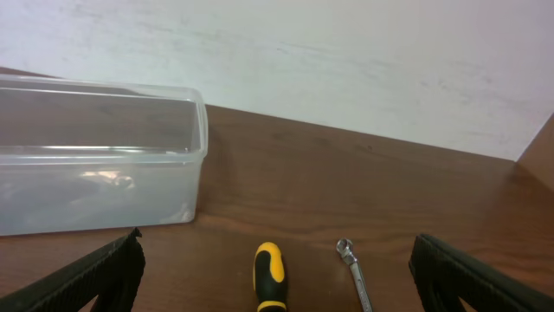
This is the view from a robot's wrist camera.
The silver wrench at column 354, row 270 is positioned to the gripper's right.
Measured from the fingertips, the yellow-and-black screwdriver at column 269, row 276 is 0.171 m away.
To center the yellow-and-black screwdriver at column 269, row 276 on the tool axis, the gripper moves 0.005 m to the left and 0.131 m down.
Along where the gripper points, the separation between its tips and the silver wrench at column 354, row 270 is 0.152 m.
